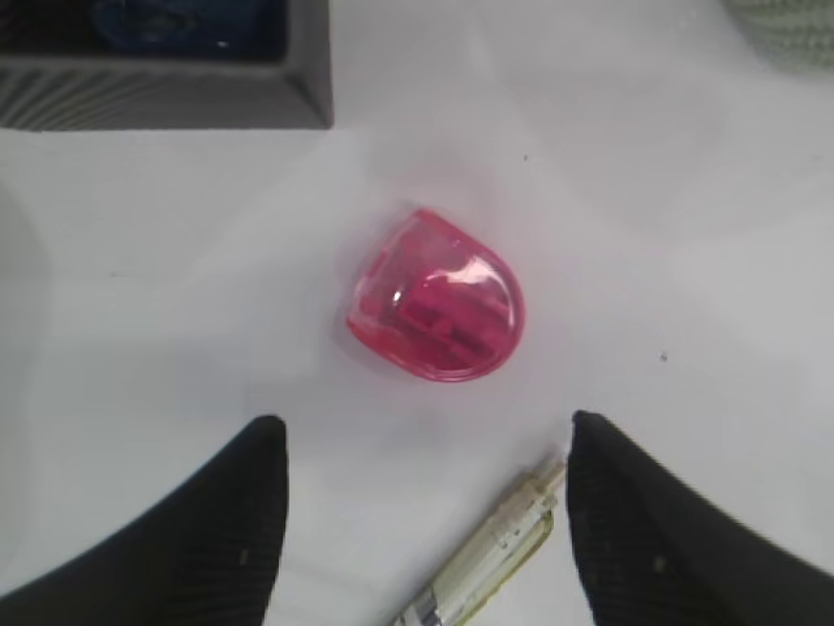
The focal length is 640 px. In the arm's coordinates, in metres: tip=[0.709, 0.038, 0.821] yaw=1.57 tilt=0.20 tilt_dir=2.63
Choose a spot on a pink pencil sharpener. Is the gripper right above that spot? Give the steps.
Pink pencil sharpener: at (437, 298)
Going straight down, the gripper lands at: (407, 371)
Offset right in the image: about 0.006 m
Offset up in the image: about 0.023 m
Image right, in the arm's axes = (cos(yaw), sin(yaw)) = (cos(1.57), sin(1.57)) = (0.001, 1.000)
Image up, in the arm's axes = (-sin(yaw), cos(yaw)) = (-1.000, 0.001)
Move = offset right * image right + offset up * image up = 0.006 * (0.001, 1.000) + 0.023 * (-1.000, 0.001) = (-0.023, 0.006) m
Goal = tip + move = (0.709, 0.038) + (-0.023, 0.006) = (0.686, 0.044) m
Distance to move = sqrt((-0.023)^2 + 0.006^2) = 0.024 m
Lined up (within 0.02 m)? 0.024 >= 0.02, so no
